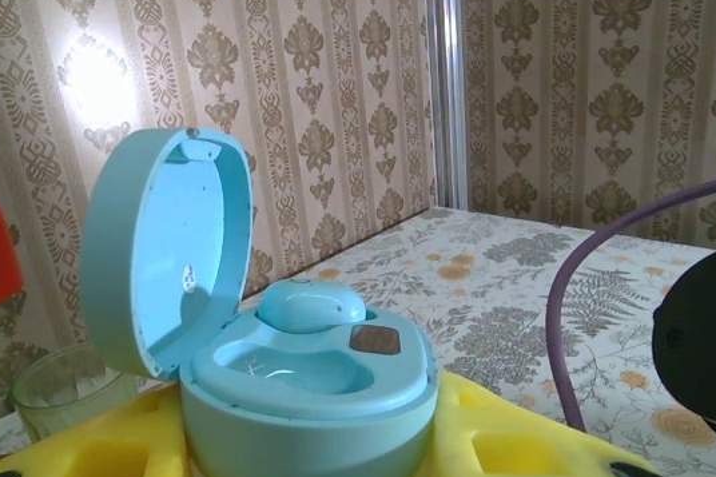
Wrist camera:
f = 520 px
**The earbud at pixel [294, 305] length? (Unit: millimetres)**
about 20 millimetres

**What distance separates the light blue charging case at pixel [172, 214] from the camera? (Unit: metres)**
about 0.095 metres

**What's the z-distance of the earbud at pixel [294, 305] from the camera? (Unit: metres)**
about 0.092 metres

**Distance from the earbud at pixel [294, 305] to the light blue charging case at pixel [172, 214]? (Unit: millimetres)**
about 27 millimetres

